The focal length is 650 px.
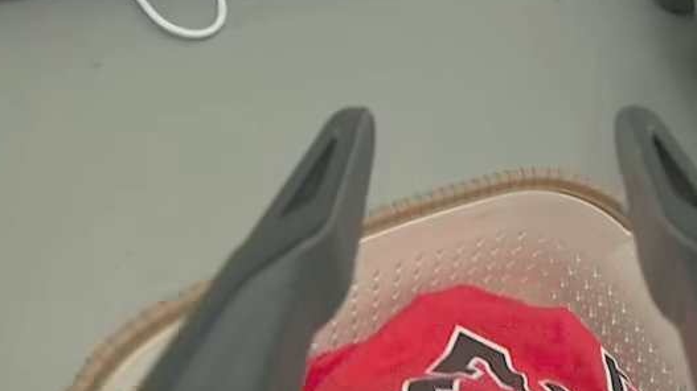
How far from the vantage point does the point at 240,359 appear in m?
0.072

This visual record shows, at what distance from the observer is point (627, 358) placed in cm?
34.7

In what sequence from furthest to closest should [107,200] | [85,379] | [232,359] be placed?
1. [107,200]
2. [85,379]
3. [232,359]

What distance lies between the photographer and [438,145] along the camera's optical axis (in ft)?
1.773

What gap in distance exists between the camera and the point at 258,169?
0.529 m

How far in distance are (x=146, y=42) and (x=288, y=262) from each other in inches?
21.77

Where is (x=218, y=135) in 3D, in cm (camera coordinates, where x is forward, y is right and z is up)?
(54.4, -9.8, 4.9)

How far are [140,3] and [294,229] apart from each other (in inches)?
22.75

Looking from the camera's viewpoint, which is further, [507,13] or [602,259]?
[507,13]

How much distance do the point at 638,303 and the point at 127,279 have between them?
1.079ft

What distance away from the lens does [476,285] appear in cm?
39.2

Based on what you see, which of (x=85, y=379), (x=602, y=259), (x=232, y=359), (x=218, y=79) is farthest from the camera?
(x=218, y=79)

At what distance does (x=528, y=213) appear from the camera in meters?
0.358

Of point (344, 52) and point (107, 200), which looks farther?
point (344, 52)

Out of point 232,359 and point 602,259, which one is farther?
point 602,259

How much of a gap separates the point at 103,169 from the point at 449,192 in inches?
11.62

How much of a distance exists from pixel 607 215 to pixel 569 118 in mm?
242

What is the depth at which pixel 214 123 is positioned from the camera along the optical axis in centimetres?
55.1

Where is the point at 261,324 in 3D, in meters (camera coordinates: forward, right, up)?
(0.076, -0.009, -0.013)

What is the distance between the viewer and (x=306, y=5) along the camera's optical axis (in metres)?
0.619

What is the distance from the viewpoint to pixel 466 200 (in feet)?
1.119

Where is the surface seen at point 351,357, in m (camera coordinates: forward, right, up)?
(0.370, 0.003, -0.084)

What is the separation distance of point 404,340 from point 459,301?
0.038m
